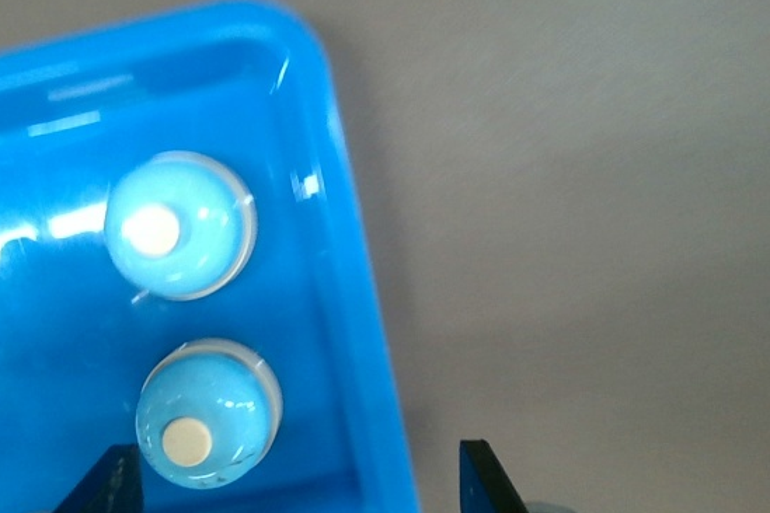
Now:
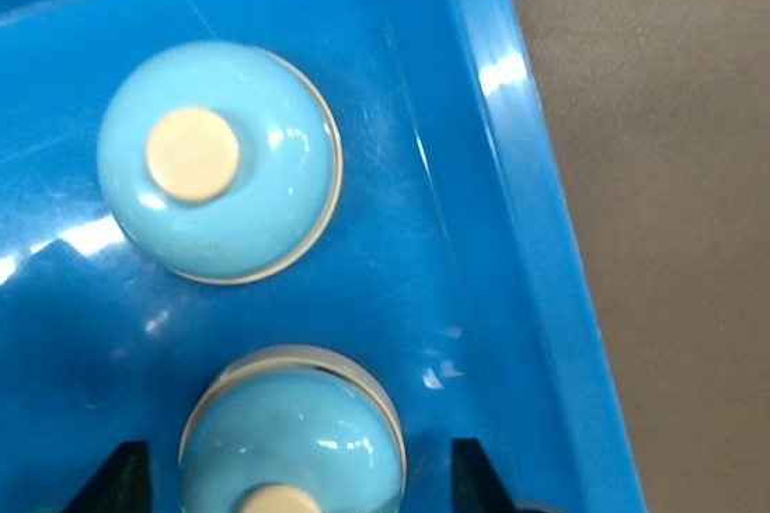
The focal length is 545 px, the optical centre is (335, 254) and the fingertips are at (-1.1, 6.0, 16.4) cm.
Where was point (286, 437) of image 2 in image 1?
[198, 392]
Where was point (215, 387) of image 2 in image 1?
[164, 360]
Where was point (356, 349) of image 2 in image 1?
[257, 344]
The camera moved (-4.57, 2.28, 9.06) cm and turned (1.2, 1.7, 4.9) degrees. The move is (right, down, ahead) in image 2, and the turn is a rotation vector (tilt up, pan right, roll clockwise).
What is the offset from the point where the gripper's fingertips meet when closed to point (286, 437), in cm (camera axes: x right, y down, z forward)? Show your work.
Same point in image 1: (198, 392)
Lens distortion: small
Without the rotation = (198, 392) rotated by (-1.2, -1.7, -4.9) degrees = (193, 417)
Shift in x = 193 - 286 = -93 px
Pixels from centre = 193 - 335 = -142 px
Depth = (focal length × move right - pixels from centre × move ahead) / shift = (545 × (-4.57) - (-142) × 9.06) / (-93) = (-2490.65 - (-1286.52)) / (-93) = -1204.13 / (-93) = 12.9 cm
Right of the camera = (x - centre x) × depth / focal length = (286 - 335) × 12.9 / 545 = -1.2 cm
Down from the camera = (y - centre y) × depth / focal length = (437 - 254) × 12.9 / 545 = 4.3 cm
Offset = (right, down, depth) - fingertips = (-1.2, 4.3, 12.9) - (-1.1, 6.0, 16.4) = (-0.1, -1.7, -3.5) cm
If I closed now, would that point be between the fingertips? no
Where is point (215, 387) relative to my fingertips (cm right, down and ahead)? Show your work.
Same point in image 1: (164, 360)
Lens distortion: small
Without the rotation = (164, 360) rotated by (-1.2, -1.7, -4.9) degrees = (156, 388)
Shift in x = 156 - 215 = -59 px
Pixels from centre = 156 - 335 = -179 px
Depth = (focal length × move right - pixels from centre × move ahead) / shift = (545 × (-4.57) - (-179) × 9.06) / (-59) = (-2490.65 - (-1621.74)) / (-59) = -868.91 / (-59) = 14.7 cm
Right of the camera = (x - centre x) × depth / focal length = (215 - 335) × 14.7 / 545 = -3.2 cm
Down from the camera = (y - centre y) × depth / focal length = (387 - 254) × 14.7 / 545 = 3.6 cm
Offset = (right, down, depth) - fingertips = (-3.2, 3.6, 14.7) - (-1.1, 6.0, 16.4) = (-2.1, -2.4, -1.7) cm
If I closed now, would that point be between the fingertips? no
